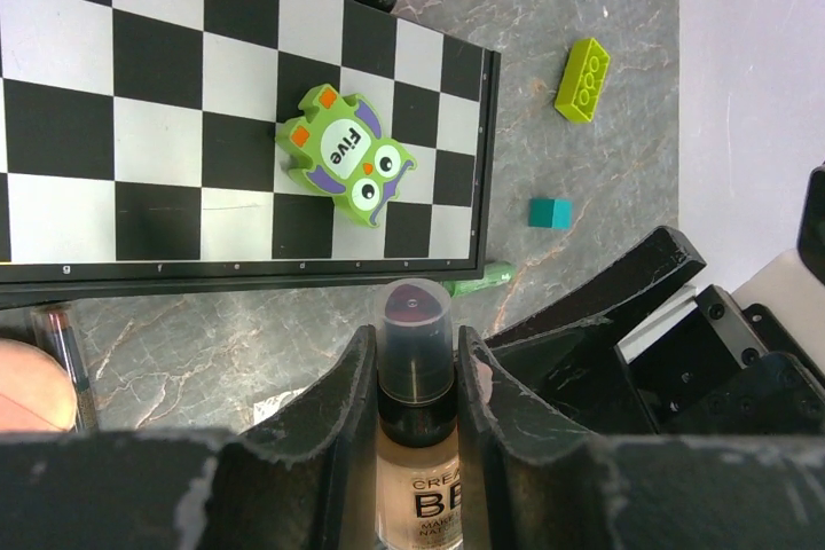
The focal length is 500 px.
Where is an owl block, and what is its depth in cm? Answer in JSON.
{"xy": [352, 165], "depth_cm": 26.1}
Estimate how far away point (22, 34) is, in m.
0.187
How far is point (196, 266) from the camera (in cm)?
23.9
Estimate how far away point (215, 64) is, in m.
0.230
